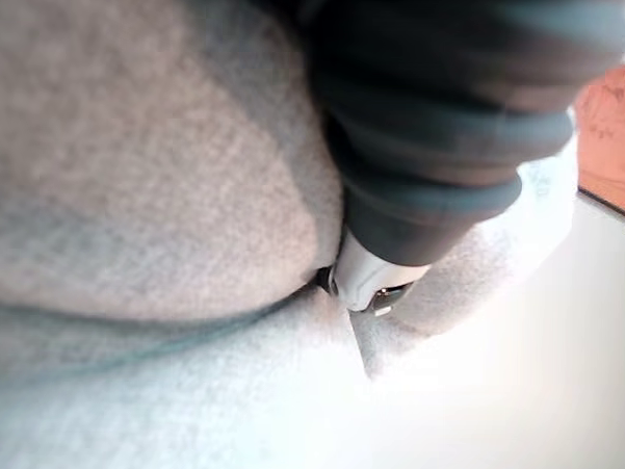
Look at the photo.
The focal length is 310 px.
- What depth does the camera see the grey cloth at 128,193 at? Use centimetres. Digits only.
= 5.5
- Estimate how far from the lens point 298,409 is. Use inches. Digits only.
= 3.8
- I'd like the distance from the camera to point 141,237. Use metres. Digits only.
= 0.059
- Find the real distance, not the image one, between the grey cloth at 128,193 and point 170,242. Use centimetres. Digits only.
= 1.2
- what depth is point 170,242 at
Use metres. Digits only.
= 0.062
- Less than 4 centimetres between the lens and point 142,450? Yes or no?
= No.
